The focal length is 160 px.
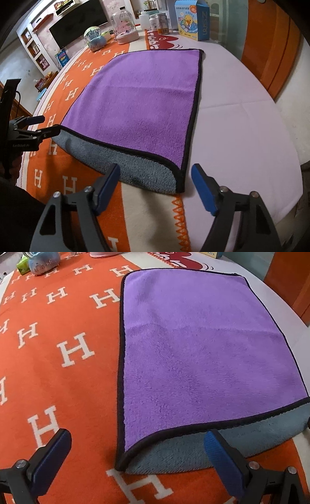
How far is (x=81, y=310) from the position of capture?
22.2 cm

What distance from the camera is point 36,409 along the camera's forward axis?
149 millimetres

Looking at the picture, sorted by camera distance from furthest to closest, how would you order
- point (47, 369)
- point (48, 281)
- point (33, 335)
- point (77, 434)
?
point (48, 281), point (33, 335), point (47, 369), point (77, 434)

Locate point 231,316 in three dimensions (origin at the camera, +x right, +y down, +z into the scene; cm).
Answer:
(12.4, -9.9, 22.2)

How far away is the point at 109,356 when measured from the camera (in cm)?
18.3

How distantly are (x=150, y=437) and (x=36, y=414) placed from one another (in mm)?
137

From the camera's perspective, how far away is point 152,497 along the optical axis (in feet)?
0.39

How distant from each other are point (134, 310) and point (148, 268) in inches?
6.23

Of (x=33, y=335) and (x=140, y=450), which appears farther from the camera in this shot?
(x=33, y=335)

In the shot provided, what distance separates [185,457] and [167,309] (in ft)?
0.62

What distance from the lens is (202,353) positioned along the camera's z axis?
0.18m

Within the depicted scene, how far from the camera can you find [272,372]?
180 mm

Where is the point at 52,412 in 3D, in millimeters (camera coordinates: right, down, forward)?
(-114, 38, 149)

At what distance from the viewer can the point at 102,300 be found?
9.15 inches

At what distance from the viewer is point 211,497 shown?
4.67 inches

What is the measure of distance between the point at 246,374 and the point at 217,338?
0.06m

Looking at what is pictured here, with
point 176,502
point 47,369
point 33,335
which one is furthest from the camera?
point 33,335

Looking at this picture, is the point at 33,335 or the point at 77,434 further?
the point at 33,335

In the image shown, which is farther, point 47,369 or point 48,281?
point 48,281

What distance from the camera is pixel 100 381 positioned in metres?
0.17

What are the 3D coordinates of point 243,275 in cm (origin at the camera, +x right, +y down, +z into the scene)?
(25.7, -28.7, 32.7)

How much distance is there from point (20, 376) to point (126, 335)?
0.16 metres

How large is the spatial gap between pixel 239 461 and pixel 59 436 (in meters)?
0.11
